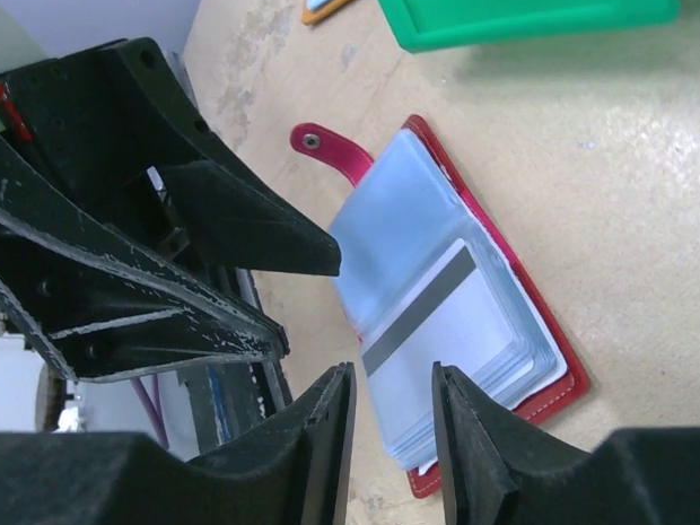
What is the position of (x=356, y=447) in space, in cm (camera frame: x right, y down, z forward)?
(0.4, 10.2, 27.1)

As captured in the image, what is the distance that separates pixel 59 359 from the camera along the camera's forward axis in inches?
7.25

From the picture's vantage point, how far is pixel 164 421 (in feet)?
1.658

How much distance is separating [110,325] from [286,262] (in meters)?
0.071

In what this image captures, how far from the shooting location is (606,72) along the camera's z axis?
17.3cm

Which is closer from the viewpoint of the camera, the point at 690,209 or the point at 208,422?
the point at 690,209

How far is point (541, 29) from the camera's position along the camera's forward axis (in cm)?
16.4

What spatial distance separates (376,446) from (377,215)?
0.121m

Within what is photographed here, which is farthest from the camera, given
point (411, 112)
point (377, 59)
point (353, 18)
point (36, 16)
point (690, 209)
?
point (36, 16)

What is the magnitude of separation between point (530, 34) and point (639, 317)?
4.20 inches

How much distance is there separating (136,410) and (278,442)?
0.572 metres

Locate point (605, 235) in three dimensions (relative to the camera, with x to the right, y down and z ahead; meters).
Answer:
(0.092, -0.010, 0.167)

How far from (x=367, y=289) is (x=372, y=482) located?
103 millimetres

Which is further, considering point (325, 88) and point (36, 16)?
point (36, 16)

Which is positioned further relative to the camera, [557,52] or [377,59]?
[377,59]

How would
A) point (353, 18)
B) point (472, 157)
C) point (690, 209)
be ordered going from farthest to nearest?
point (353, 18)
point (472, 157)
point (690, 209)

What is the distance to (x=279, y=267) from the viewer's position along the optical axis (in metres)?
0.219

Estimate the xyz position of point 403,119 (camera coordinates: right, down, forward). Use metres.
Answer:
(0.030, -0.078, 0.265)

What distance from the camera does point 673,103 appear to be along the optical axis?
15.2cm

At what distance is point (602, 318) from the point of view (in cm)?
16.5

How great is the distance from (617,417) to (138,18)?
0.657 meters

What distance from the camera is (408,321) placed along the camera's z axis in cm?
22.4

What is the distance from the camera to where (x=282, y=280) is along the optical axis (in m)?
0.358
